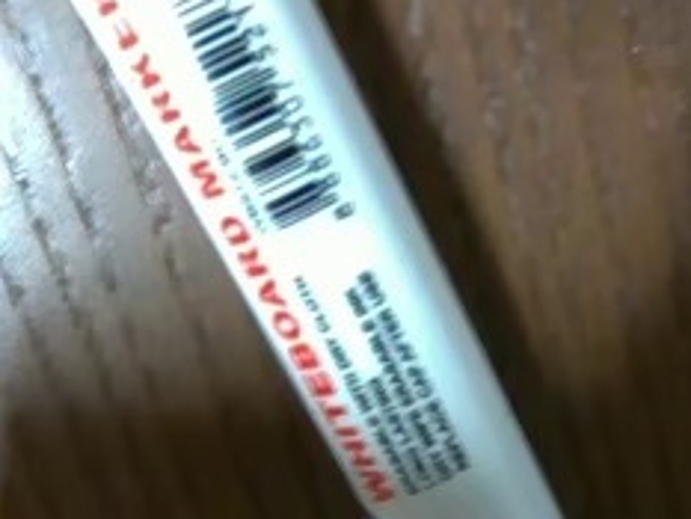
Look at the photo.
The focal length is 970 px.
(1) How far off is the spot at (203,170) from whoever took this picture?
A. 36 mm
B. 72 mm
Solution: B
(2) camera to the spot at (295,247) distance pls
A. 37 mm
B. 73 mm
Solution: B
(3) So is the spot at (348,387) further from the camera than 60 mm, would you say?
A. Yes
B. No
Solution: A
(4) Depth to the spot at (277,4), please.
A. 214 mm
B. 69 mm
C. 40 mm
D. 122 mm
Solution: B
